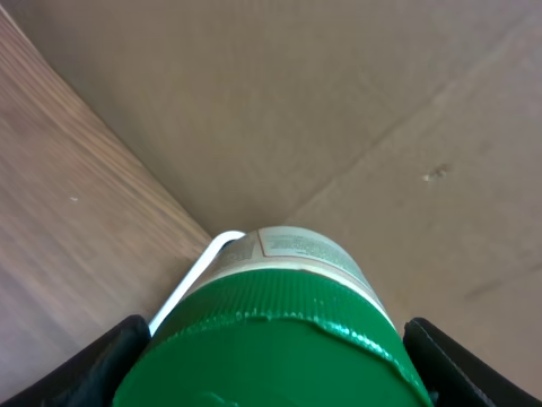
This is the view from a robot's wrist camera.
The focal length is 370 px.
Q1. If you measured straight from the point at (163, 131) to the point at (18, 330) with a ruler, what would you get?
A1. Just about 0.218 m.

Q2. Estimate the distance between the camera and the point at (267, 349).
A2. Maybe 0.068 m.

Q3. Checking: how far is the point at (71, 46) from my camera right now?
A3. It's about 0.409 m away.

